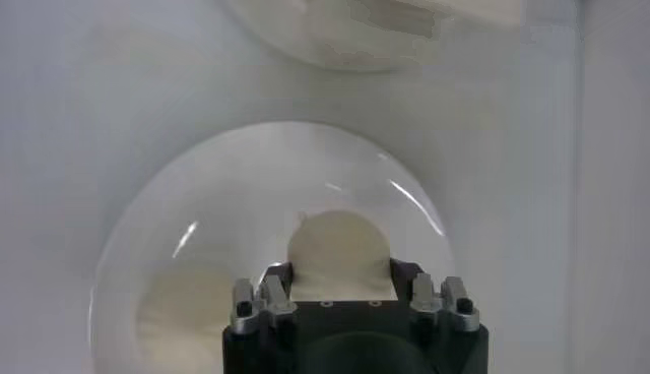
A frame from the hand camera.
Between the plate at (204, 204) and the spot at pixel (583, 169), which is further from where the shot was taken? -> The spot at pixel (583, 169)
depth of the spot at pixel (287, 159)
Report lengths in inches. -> 11.6 in
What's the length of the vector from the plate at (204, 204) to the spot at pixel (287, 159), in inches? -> 3.1 in
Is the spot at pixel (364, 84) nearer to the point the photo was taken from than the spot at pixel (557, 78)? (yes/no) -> Yes
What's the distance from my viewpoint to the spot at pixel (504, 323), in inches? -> 14.6 in
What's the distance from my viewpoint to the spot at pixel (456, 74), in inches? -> 14.2 in
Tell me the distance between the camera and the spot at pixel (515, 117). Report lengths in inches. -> 15.0 in
